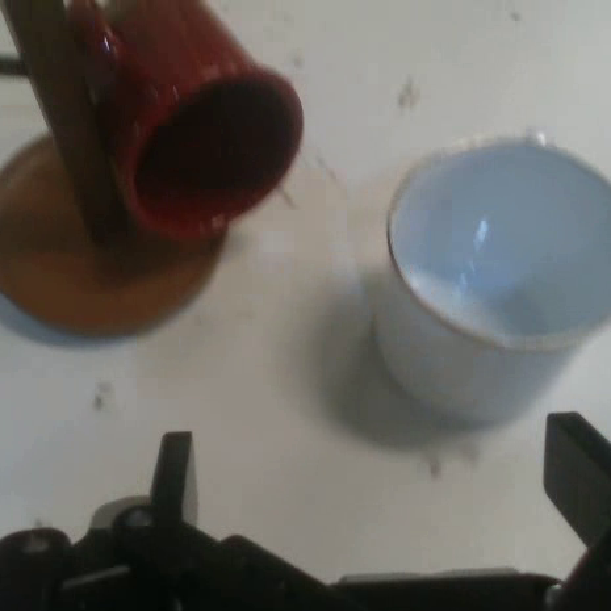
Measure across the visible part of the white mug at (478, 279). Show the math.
Physical size ≈ 13.7 cm
Opposite edges: (390, 372), (588, 166)
Size in pixels = √((588 - 390)² + (372 - 166)²) = 286 px
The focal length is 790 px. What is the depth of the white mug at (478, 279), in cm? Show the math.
Depth = focal length · physical size / size in pixels = 790 · 13.7 / 286 = 37.8 cm
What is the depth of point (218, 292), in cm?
45.2
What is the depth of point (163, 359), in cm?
43.3
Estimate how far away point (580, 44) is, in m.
0.527
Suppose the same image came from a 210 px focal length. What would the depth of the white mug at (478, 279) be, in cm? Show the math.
Depth = focal length · physical size / size in pixels = 210 · 13.7 / 286 = 10.1 cm
